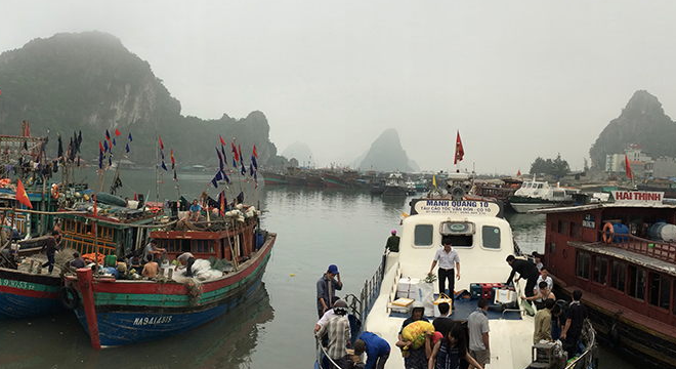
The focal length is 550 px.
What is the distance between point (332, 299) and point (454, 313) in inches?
116

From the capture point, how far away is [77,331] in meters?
14.9

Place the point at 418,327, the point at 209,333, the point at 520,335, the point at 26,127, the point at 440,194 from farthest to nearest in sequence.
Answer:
the point at 26,127 → the point at 440,194 → the point at 209,333 → the point at 520,335 → the point at 418,327

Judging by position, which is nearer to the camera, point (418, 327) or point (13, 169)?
point (418, 327)

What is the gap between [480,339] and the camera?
7.77 m

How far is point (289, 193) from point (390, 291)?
6738 cm

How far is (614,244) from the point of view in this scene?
13.9m

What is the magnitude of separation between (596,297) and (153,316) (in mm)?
11074

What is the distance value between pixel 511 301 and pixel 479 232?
3731 mm

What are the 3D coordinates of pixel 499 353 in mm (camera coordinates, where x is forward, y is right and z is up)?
(8525, 2529, -2612)

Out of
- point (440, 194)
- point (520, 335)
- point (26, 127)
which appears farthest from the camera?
point (26, 127)

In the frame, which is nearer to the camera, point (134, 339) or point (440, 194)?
point (134, 339)

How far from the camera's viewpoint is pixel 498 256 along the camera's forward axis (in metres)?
13.3

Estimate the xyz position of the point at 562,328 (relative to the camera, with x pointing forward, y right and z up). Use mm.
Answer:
(8658, 3609, -2295)

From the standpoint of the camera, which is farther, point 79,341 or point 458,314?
point 79,341

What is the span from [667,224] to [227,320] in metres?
12.6

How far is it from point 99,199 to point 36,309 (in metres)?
5.66

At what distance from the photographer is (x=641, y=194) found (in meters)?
13.9

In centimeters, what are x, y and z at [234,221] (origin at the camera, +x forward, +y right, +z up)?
(1869, -340, -122)

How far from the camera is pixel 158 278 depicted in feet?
46.3

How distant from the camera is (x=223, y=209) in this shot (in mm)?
19906

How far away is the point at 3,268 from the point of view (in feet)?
49.7

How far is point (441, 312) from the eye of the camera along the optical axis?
23.8 feet
